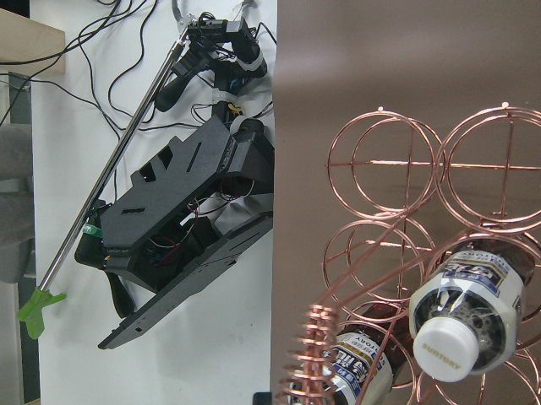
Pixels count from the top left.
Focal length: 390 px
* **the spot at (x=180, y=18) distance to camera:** 69 cm
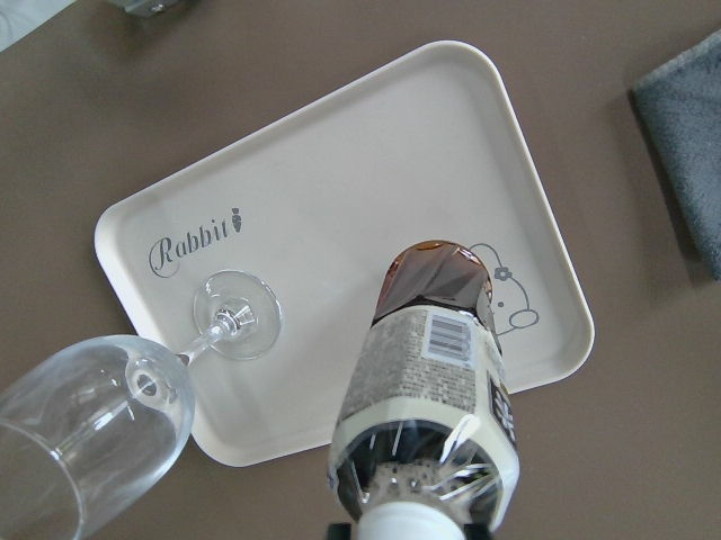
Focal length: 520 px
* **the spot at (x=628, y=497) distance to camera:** 35 cm
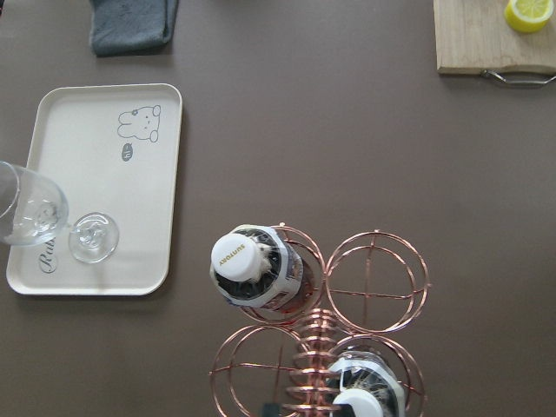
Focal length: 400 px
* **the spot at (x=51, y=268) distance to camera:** 55 cm
